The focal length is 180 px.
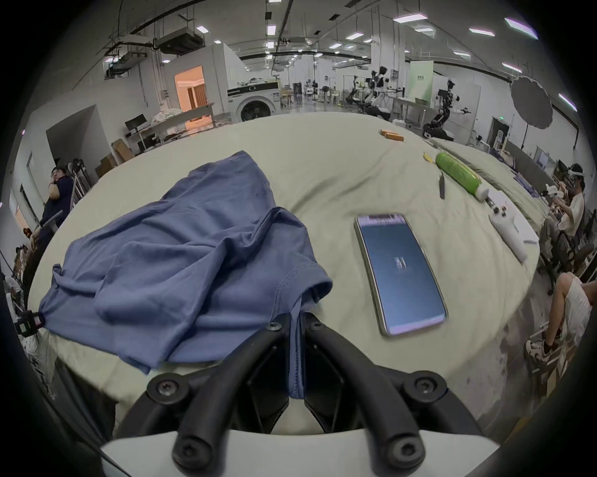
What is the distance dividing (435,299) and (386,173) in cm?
26.2

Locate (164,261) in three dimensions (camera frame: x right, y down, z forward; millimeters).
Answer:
(-127, 21, 136)

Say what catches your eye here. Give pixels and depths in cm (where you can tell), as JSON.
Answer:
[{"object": "smartphone", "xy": [400, 271], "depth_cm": 16.3}, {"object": "green bottle", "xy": [458, 171]}]

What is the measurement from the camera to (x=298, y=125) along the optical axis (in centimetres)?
62.1

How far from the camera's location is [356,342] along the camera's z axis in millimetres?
131

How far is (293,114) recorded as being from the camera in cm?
84.5

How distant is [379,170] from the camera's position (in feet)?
1.04

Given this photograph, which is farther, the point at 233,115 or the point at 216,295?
the point at 233,115

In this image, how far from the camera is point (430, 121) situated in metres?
3.06

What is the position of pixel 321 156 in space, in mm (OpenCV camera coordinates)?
(51, -187, 372)

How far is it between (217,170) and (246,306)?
10.91 inches

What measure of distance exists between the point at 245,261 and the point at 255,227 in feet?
0.10

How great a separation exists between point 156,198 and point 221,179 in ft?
0.67

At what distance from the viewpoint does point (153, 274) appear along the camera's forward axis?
12.6 centimetres

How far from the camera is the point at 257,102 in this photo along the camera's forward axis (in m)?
1.60

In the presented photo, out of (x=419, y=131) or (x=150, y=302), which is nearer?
(x=150, y=302)

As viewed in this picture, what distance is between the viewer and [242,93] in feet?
4.79

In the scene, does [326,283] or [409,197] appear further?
[409,197]
